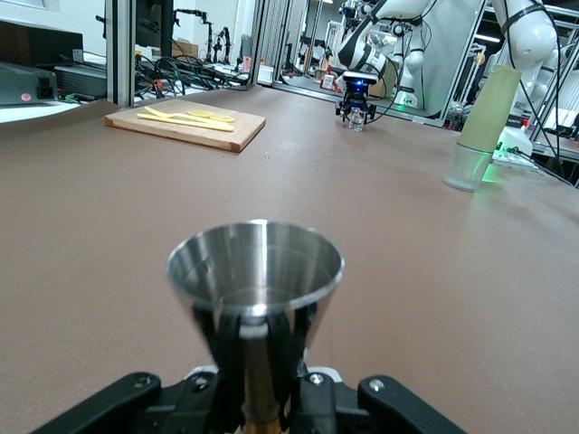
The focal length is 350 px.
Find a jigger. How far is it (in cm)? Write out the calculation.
Location: (254, 280)
Endpoints: (240, 222), (297, 383)
Apparent size = sqrt((297 - 240)**2 + (383 - 222)**2) = 171 px
Physical size ~ 5.7 cm
Distance = focal length * physical size / apparent size = 350 * 5.7 / 171 = 11.7 cm
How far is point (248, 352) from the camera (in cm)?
8.8
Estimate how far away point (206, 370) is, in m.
0.12
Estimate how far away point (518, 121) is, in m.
1.09
